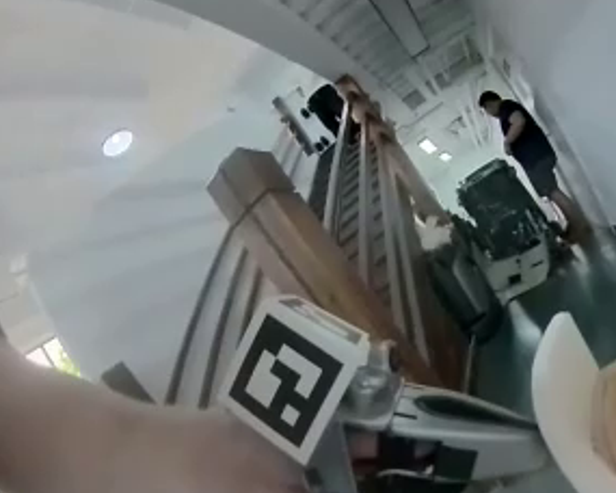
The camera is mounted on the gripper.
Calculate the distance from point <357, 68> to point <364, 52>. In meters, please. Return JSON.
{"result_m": 0.15}

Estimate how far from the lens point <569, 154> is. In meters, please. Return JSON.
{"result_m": 2.20}

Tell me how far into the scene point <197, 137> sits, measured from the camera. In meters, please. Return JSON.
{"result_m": 3.91}

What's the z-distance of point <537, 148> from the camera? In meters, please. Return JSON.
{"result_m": 2.65}

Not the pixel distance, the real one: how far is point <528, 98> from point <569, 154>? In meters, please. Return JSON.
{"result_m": 0.75}

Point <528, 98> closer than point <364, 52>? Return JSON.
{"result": true}

